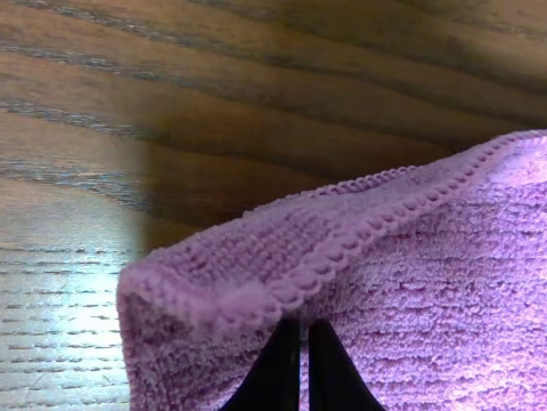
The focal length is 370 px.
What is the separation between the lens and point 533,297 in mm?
102

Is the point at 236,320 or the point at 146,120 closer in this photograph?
the point at 236,320

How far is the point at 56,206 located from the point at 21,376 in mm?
46

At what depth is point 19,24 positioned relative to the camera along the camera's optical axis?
84 millimetres

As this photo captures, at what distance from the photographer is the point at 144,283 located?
76 mm

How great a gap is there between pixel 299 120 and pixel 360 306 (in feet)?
0.168

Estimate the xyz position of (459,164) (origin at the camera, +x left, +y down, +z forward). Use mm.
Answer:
(-48, -10, 91)

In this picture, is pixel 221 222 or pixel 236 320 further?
pixel 221 222

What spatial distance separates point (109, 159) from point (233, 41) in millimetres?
41

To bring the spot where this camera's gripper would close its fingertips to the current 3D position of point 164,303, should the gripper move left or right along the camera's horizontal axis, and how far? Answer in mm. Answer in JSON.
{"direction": "left", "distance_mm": 27}

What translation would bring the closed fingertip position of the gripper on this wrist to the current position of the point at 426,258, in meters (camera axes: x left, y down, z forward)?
(-0.035, -0.020, 0.001)

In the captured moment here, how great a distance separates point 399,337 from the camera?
9.9cm

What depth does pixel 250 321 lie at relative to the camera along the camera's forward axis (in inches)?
2.78

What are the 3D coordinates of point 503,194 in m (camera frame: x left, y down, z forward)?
(-0.062, -0.003, 0.096)

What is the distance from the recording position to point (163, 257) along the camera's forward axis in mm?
81

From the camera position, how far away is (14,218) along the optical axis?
3.61 inches

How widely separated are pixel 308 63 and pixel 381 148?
30 millimetres

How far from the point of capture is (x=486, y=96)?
0.101 meters

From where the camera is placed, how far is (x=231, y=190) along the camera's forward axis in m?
0.097

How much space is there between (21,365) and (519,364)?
14.0 centimetres

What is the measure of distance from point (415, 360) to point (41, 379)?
0.100 metres

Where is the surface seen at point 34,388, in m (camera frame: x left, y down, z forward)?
(0.062, 0.048, 0.100)

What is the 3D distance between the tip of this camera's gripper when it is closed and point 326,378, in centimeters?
3.2

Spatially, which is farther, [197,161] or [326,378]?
[197,161]
